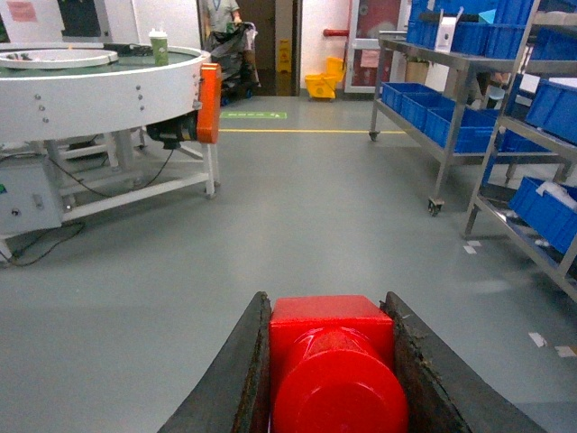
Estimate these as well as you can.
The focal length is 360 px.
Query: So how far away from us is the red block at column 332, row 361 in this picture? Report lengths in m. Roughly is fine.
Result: Somewhere near 0.07 m.
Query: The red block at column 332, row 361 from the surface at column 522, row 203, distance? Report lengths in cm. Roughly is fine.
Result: Just about 198 cm.
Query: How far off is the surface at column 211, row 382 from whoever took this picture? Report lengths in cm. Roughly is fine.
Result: It's about 7 cm away.
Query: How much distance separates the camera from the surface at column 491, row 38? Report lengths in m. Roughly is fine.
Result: 2.08 m or so.
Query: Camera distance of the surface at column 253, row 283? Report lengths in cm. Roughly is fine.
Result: Somewhere near 168 cm.
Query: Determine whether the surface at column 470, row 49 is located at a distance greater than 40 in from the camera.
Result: Yes
